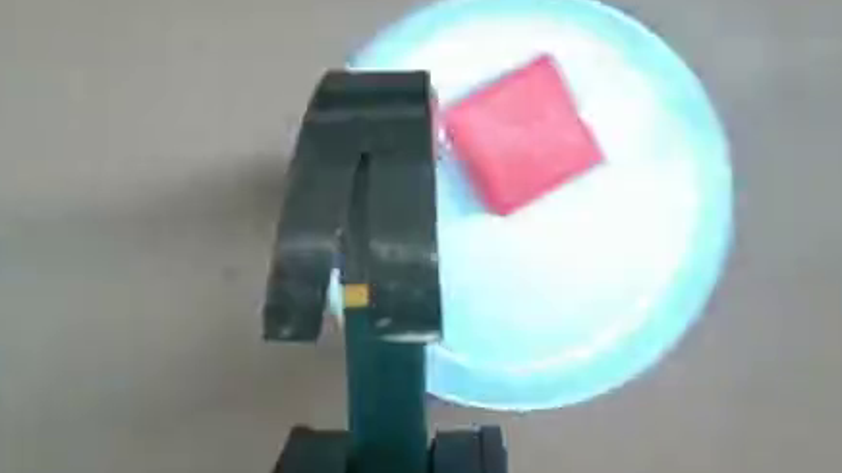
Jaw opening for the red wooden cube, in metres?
0.050 m
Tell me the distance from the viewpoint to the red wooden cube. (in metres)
0.287 m
